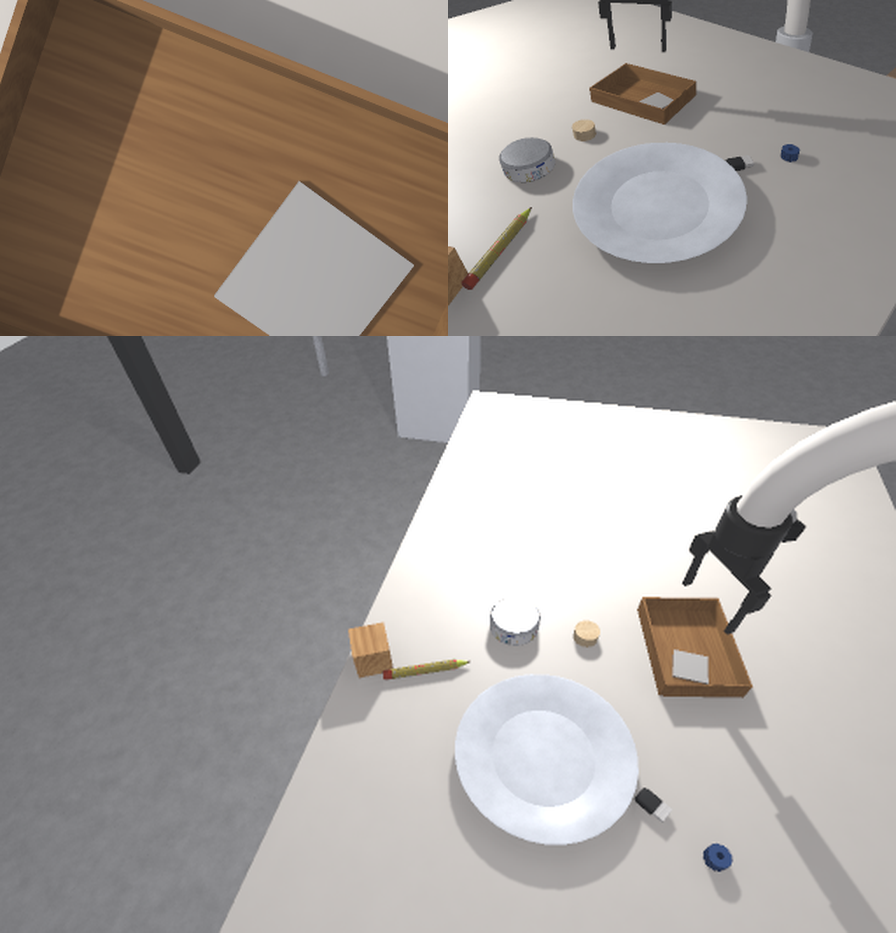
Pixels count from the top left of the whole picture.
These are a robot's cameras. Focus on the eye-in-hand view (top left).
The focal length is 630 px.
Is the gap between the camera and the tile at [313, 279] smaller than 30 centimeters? Yes.
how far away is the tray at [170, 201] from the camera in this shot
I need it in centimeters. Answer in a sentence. Looking through the camera, the tray at [170, 201] is about 23.4 centimeters away.
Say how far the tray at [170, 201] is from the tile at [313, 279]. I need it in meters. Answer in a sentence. Between the tray at [170, 201] and the tile at [313, 279], the distance is 0.060 meters.
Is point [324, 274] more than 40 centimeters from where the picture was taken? No.
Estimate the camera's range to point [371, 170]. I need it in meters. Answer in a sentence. The range from the camera to point [371, 170] is 0.233 meters.
